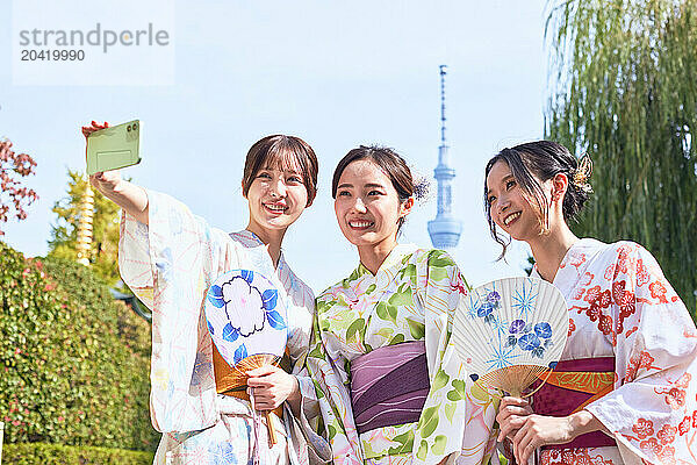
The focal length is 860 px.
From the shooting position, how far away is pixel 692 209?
793 centimetres

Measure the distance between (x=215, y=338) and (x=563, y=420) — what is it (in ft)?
3.43

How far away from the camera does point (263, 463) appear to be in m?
2.58

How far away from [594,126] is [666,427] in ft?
21.1

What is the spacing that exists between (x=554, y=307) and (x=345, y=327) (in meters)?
0.71

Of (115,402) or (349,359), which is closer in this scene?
(349,359)

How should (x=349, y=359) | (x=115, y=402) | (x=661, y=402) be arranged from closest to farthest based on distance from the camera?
(x=661, y=402) → (x=349, y=359) → (x=115, y=402)

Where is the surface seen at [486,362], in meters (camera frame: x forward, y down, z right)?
(2.45, 0.37, 0.39)

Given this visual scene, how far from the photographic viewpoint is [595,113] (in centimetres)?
838

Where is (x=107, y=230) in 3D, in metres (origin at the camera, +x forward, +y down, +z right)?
(14.05, -0.03, -3.96)

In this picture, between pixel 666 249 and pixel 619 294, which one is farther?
pixel 666 249

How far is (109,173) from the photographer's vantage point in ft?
7.83

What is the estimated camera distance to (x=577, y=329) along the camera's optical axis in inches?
96.0

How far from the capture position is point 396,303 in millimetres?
2738

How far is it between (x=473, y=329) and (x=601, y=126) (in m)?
6.36

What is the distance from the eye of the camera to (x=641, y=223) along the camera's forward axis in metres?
7.92

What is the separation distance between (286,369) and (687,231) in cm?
606

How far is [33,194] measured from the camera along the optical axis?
360 inches

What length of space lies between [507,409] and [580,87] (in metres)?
6.71

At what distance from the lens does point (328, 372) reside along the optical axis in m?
2.76

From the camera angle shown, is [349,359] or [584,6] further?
[584,6]

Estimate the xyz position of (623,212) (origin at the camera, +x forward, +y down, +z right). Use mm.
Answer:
(8086, -192, 2597)

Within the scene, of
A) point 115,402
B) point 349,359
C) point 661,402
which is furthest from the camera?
point 115,402
